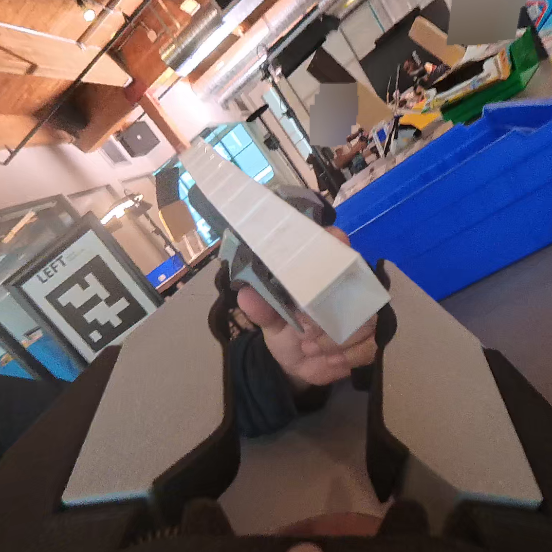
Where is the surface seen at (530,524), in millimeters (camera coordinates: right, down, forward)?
(38, 37, 53)

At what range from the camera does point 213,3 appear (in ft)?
13.87

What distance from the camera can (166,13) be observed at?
15.231ft

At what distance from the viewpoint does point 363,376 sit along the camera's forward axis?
0.818 feet

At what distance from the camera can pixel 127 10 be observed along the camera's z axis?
451.1 centimetres

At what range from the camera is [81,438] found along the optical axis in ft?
0.23

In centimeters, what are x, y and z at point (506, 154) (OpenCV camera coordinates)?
(17.6, -8.9, 28.7)

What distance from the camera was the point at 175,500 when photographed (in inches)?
2.53

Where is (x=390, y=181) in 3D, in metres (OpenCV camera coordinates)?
(0.155, -0.120, 0.509)

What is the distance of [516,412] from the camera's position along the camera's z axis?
0.233 feet

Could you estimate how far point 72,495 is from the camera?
62 millimetres

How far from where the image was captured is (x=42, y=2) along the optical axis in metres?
3.81
